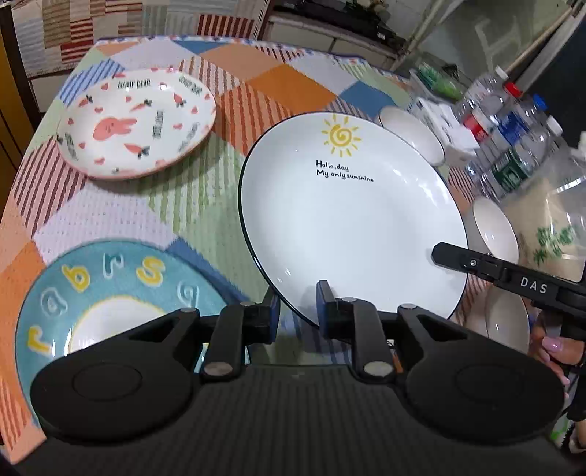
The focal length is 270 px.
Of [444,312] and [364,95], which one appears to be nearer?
[444,312]

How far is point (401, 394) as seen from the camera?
0.169 feet

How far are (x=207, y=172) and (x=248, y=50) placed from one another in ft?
1.068

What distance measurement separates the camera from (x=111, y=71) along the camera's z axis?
31.4 centimetres

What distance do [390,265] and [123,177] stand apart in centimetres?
24.6

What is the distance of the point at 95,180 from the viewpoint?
0.231 meters

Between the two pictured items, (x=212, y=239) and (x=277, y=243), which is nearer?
(x=277, y=243)

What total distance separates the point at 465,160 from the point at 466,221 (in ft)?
0.650

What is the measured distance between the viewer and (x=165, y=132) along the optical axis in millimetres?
281

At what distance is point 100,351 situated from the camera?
0.057 m

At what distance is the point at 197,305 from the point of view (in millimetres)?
197

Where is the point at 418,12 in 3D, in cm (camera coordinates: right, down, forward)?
(69.1, -122.5, 108.1)

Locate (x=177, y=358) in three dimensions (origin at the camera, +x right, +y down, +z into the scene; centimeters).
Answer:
(-3.5, 3.9, 6.9)

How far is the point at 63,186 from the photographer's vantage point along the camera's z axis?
213mm

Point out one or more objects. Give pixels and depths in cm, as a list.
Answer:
- bench [120, 216]: 22.6 cm
- sun plate [351, 216]: 21.9 cm
- rabbit plate [137, 122]: 27.5 cm
- blue lettered plate [106, 293]: 18.3 cm

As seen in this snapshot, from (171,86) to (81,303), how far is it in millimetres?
288

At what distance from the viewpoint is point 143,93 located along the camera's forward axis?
0.970 ft
